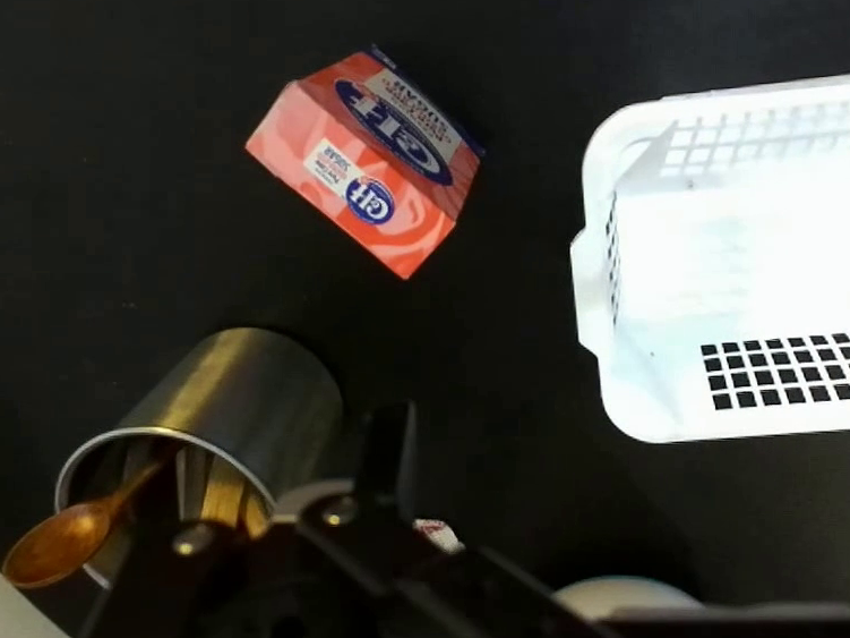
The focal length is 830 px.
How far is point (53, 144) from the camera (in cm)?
56.5
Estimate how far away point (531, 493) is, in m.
0.654
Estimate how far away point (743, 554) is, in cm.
65.9
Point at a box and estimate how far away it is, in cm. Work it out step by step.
Position in the image: (355, 141)
Edge pixels: (290, 82), (456, 218)
Size in the image = √((456 - 290)² + (218 - 82)²) = 215 px
True size ≈ 9.6 cm
Depth = focal length · true size / size in the image = 830 · 9.6 / 215 = 37.1 cm
